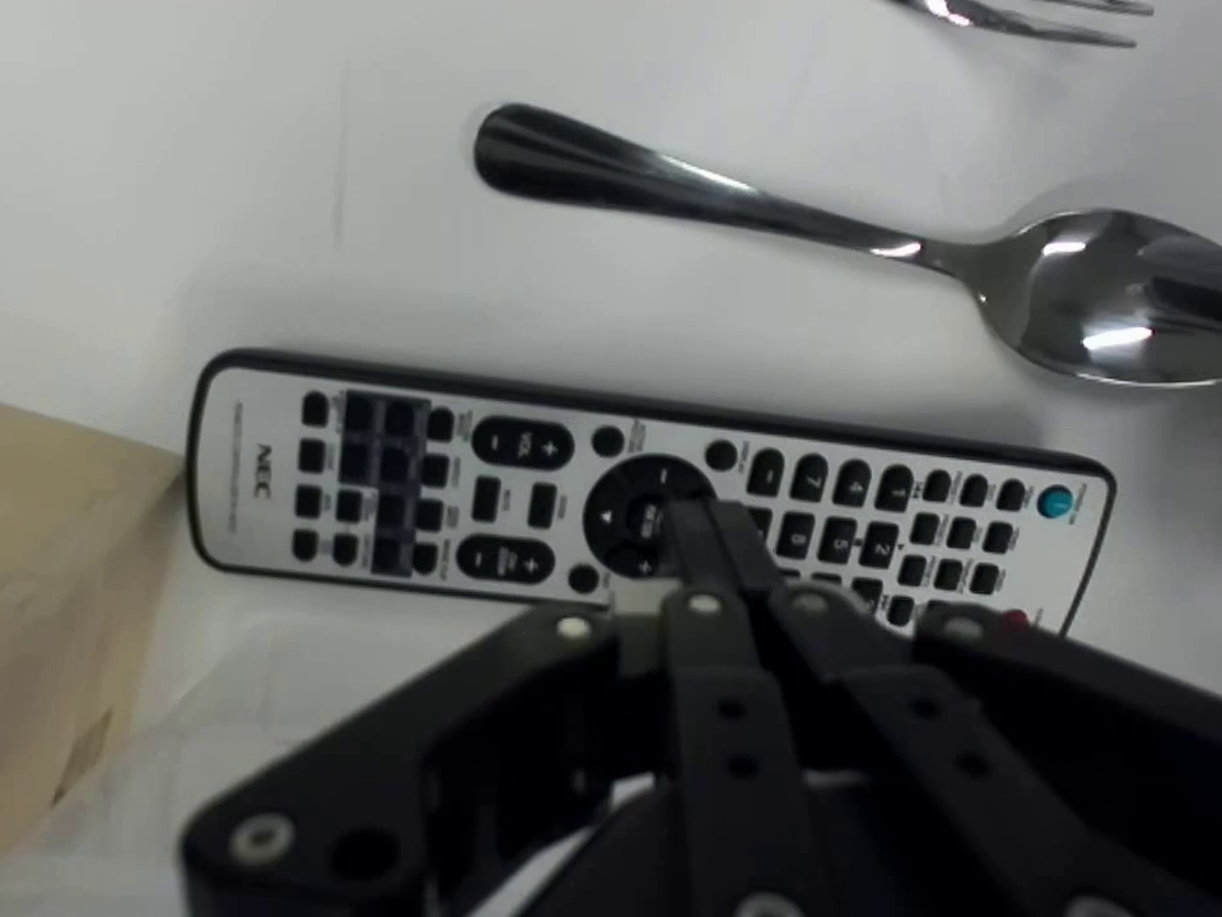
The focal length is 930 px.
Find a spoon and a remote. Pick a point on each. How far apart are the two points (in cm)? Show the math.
Spoon: at (1119, 301), depth ≈ 19.6 cm
Remote: at (385, 475), depth ≈ 18.7 cm
Difference in the image plane ≈ 15.7 cm
Depth difference = 19.6 − 18.7 = 0.9 cm
Straight-line distance = √(difference in the image plane² + depth difference²) = √(15.7² + 0.9²) = 15.7 cm
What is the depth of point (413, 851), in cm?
8.6
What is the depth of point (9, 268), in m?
0.195
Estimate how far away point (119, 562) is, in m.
0.174
